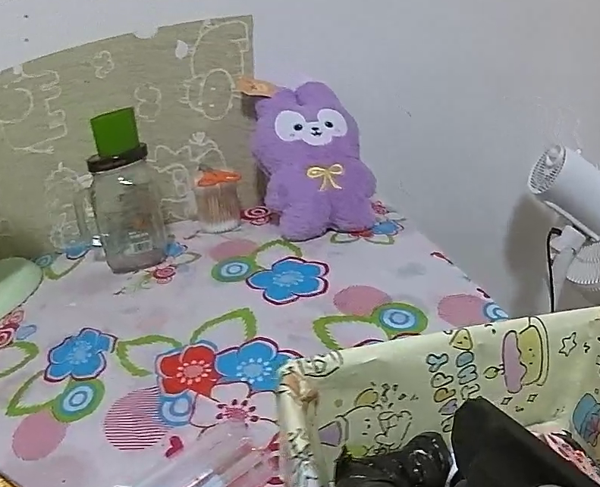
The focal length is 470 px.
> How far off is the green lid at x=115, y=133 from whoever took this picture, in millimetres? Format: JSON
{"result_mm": 482}
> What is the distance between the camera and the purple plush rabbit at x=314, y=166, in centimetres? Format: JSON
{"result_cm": 55.5}
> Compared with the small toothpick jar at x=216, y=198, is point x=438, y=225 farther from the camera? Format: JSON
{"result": true}
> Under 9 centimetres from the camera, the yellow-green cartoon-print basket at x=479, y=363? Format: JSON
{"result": false}
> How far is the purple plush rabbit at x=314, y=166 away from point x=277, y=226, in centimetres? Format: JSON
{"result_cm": 9.9}
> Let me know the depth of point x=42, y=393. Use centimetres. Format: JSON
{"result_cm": 34.4}
